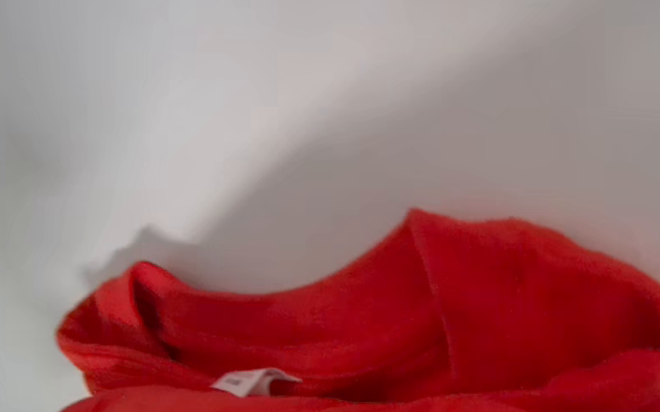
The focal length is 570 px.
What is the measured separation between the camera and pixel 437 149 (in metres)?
0.15

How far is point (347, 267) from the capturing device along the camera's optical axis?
0.555ft

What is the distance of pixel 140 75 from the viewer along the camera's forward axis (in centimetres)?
21.0

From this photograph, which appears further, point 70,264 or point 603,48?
point 70,264

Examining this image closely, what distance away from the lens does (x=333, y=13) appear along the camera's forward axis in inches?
6.29

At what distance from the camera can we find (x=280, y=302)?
0.612 feet

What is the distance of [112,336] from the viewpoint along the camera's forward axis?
23.2 centimetres

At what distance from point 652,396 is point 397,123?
88mm

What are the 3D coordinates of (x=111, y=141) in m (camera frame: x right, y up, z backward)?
(-0.076, 0.019, -0.229)

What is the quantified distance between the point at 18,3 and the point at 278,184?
12.7 cm

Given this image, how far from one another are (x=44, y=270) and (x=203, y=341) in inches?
4.47

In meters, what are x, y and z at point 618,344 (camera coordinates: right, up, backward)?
(0.067, -0.030, -0.121)

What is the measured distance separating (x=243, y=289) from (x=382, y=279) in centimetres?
6.2

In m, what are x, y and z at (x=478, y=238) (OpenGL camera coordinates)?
(0.037, -0.008, -0.138)

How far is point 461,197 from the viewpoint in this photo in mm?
146

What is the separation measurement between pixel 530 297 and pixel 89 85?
173 millimetres

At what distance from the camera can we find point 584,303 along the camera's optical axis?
0.12 metres

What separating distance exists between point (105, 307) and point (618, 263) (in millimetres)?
187

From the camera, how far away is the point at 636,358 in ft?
0.38
